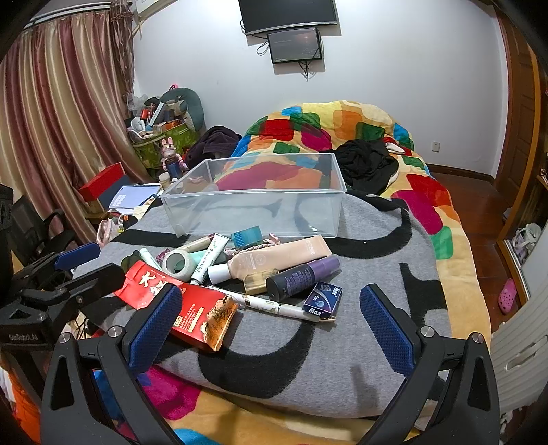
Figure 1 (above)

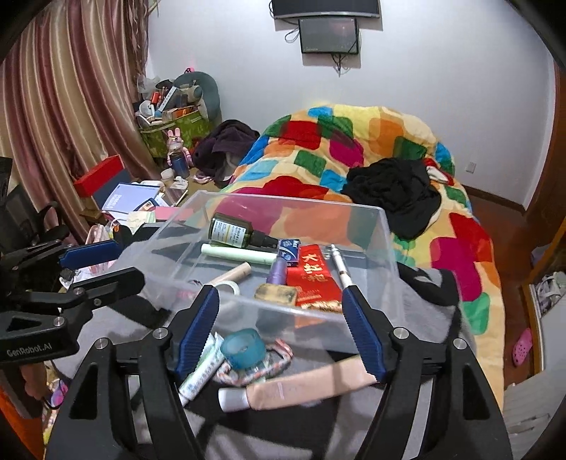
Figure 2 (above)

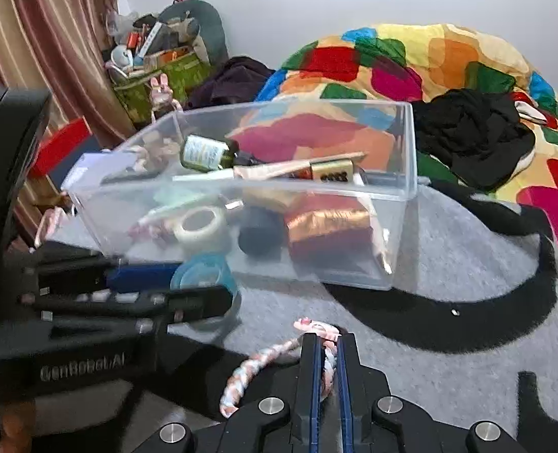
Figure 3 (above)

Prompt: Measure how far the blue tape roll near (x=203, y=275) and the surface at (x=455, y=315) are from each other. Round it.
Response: Approximately 15 cm

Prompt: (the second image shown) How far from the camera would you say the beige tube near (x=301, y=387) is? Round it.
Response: Approximately 15 cm

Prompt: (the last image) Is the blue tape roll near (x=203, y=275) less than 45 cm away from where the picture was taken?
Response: Yes

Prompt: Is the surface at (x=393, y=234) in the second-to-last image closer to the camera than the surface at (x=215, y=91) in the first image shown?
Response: Yes

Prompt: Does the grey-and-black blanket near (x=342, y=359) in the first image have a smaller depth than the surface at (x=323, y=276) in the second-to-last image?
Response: Yes

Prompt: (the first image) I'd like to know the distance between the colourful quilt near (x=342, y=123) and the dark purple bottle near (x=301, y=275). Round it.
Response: Approximately 86 cm

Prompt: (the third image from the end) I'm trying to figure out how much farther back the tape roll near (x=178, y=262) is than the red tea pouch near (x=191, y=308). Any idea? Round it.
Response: Approximately 7 cm

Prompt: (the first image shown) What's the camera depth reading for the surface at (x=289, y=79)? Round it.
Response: Approximately 142 cm

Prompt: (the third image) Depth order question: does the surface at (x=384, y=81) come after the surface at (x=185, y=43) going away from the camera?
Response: No

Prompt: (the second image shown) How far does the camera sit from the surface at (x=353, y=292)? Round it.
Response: Approximately 10 cm

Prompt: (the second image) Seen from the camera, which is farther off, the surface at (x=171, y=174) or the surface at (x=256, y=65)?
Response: The surface at (x=256, y=65)

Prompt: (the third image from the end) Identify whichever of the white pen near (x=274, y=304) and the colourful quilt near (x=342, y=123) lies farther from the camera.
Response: The colourful quilt

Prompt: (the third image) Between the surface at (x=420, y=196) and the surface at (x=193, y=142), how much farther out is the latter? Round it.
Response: Approximately 6 cm

